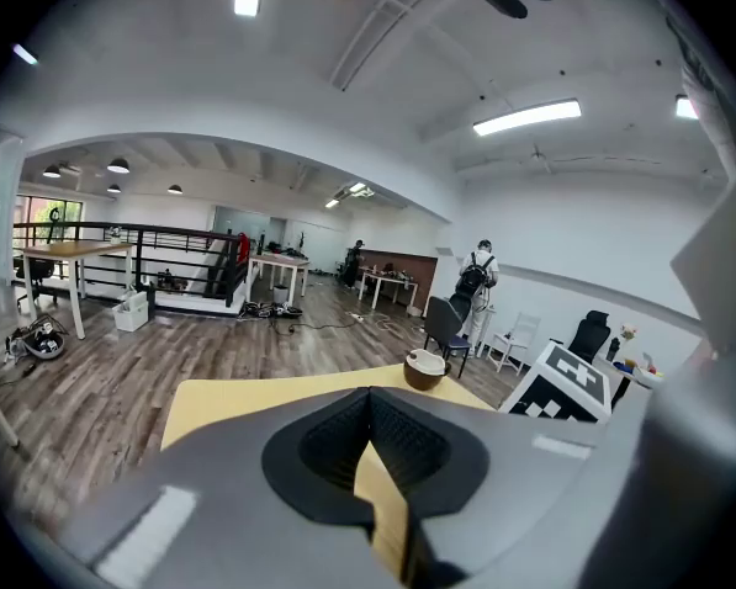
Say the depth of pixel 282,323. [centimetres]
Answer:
Looking through the camera, pixel 282,323 is about 233.5 cm away.
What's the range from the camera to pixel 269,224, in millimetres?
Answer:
Pixel 269,224 is at a depth of 5303 mm.
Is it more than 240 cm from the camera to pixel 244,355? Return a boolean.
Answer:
False
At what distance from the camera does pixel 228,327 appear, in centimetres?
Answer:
The distance from the camera to pixel 228,327 is 182.9 cm.
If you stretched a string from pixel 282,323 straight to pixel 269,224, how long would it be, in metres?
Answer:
Measured in 3D, the distance from pixel 282,323 to pixel 269,224 is 4.397 m.
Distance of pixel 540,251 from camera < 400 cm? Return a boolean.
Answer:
True
